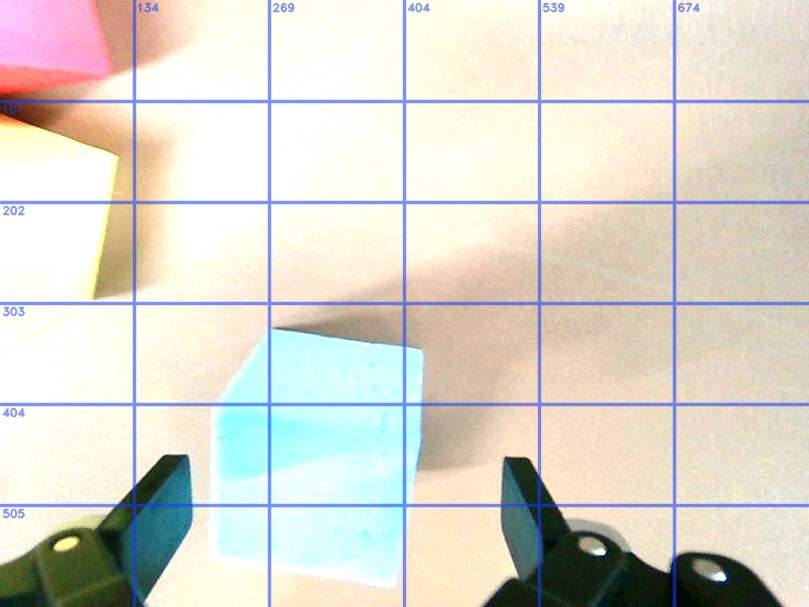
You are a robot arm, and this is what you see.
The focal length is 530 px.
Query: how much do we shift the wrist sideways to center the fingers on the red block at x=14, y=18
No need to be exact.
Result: Left: 3 in
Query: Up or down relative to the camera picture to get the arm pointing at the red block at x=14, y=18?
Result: Up
